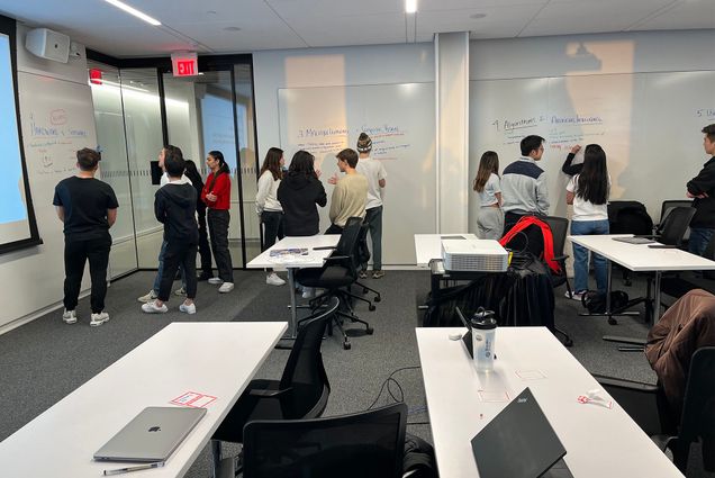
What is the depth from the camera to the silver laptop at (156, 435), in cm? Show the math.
Edges: (93, 458), (205, 409)
Real size parallel to the image plane ≈ 34.6 cm
Apparent size = √((205 − 93)² + (458 − 409)²) = 122 px
Focal length ≈ 500 px
Depth = focal length × real size ÷ apparent size = 500 × 34.6 ÷ 122 = 141.8 cm
